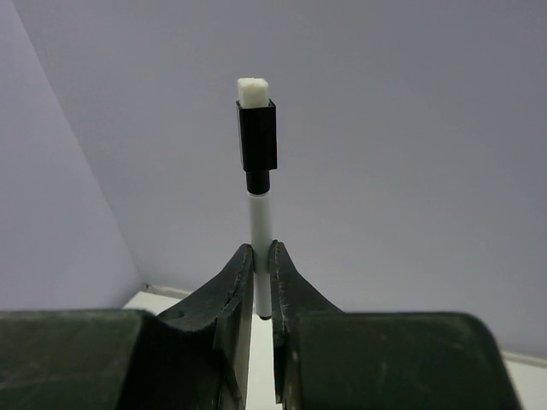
**Quick one: depth of the spot at (85, 279) (cm)?**
77.2

**From this vantage point, how far off is the spot at (136, 125) (cm)?**
64.9

**How far does the camera sit from the spot at (13, 203) (cm)?**
62.9

**Distance of the spot at (286, 194) from the lens (cm)?**
59.7

**Give me the range from the camera to the spot at (36, 293). I need it in cm.**
67.8

**Which one is more distant from the lens: the spot at (65, 54) or the spot at (66, 215)?**
spot at (66, 215)

**Kindly provide the distance between the spot at (136, 125) and the spot at (85, 279). I need it in cm.**
38.7

